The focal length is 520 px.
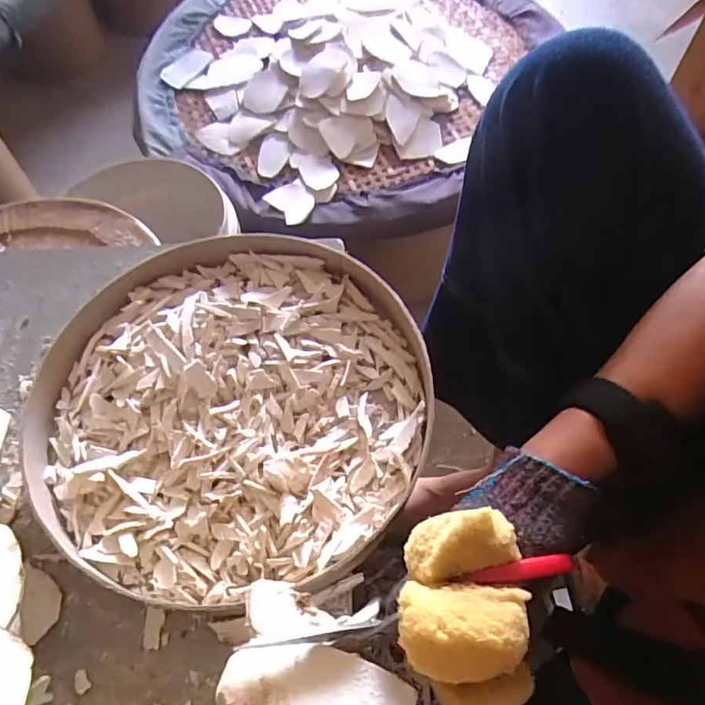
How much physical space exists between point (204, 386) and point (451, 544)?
0.23 meters

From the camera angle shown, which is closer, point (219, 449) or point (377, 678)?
point (377, 678)

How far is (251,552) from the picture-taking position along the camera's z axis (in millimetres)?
340

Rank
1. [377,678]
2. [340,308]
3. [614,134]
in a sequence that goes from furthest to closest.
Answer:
[340,308]
[614,134]
[377,678]

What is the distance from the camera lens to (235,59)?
103.0 centimetres

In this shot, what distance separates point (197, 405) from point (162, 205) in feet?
2.04

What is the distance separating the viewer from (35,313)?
0.48 meters

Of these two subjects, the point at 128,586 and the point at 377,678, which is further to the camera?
the point at 128,586

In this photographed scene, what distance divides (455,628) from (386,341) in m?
0.25

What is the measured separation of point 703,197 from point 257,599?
0.37 m

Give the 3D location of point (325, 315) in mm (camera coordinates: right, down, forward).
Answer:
(-24, -30, 441)

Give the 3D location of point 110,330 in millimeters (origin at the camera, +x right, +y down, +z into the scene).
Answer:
(-209, -17, 447)

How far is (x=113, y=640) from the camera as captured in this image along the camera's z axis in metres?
0.34

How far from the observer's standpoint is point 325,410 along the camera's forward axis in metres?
0.41

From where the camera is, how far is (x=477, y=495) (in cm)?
29.9

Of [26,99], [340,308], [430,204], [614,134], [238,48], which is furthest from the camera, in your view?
[26,99]

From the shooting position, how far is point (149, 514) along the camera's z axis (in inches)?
14.04

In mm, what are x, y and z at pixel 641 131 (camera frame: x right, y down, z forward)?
(179, -135, 337)

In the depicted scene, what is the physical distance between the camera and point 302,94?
0.91 meters

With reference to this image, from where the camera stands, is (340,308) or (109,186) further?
(109,186)

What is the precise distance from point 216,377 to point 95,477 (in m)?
0.11

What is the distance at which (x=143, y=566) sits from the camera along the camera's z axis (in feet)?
1.15

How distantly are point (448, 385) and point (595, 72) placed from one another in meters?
0.26
